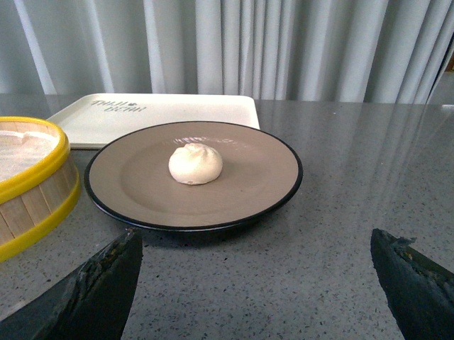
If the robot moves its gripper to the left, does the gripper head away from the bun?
No

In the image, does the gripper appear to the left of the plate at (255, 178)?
Yes

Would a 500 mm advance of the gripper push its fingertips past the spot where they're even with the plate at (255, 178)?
Yes

